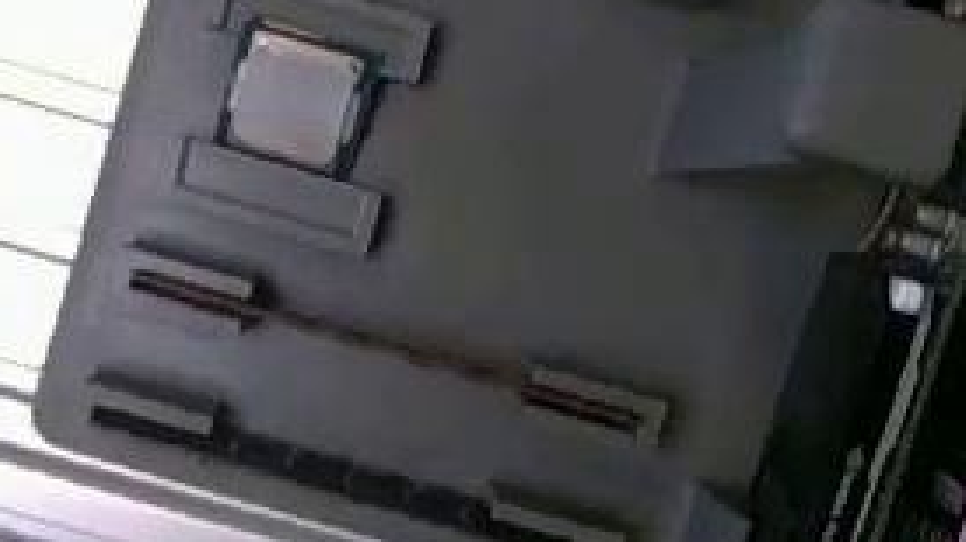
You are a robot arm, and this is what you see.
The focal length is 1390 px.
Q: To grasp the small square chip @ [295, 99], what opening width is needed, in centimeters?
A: Looks like 3.6 cm.
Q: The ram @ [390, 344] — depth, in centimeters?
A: It's roughly 36.7 cm from the lens.
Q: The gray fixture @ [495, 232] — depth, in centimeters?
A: Looks like 37.0 cm.
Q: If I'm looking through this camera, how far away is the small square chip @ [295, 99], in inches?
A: Somewhere near 14.2 in.
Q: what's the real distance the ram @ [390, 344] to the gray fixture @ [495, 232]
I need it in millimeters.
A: Just about 41 mm.
